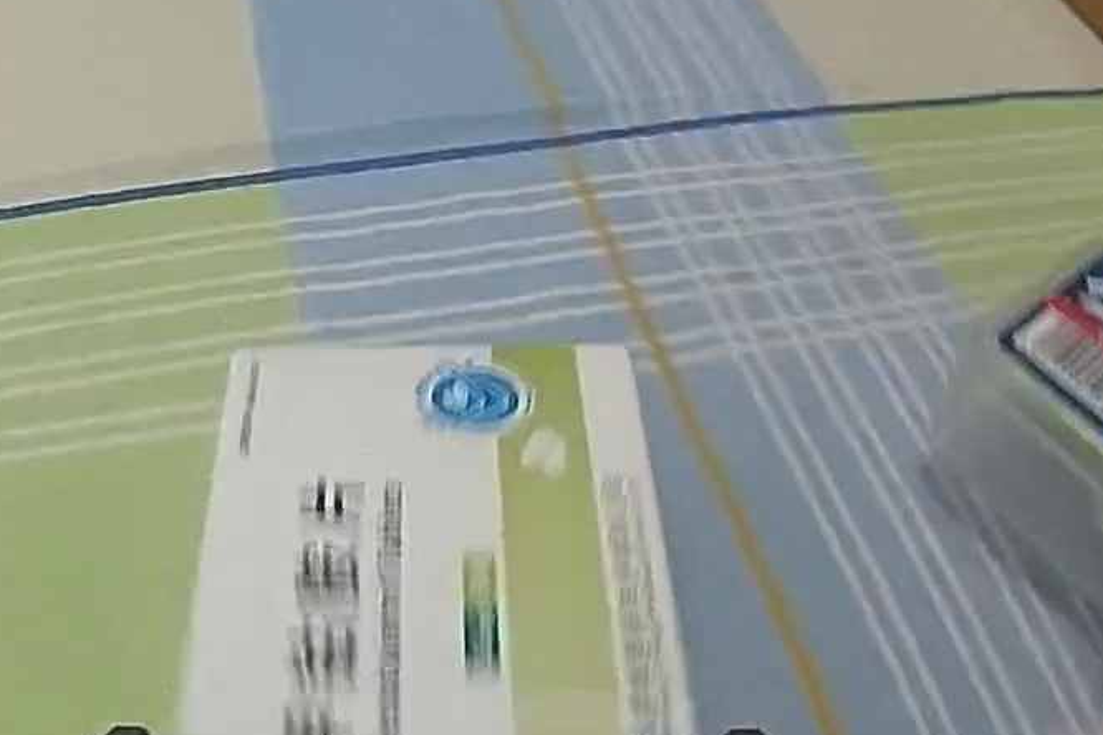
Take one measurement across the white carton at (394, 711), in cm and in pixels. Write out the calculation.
True size ≈ 6.4 cm
Edge pixels: (179, 715), (690, 706)
Size in pixels = √((690 − 179)² + (715 − 706)²) = 511 px
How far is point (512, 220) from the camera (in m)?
0.275
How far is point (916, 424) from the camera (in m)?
0.240
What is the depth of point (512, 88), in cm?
30.6
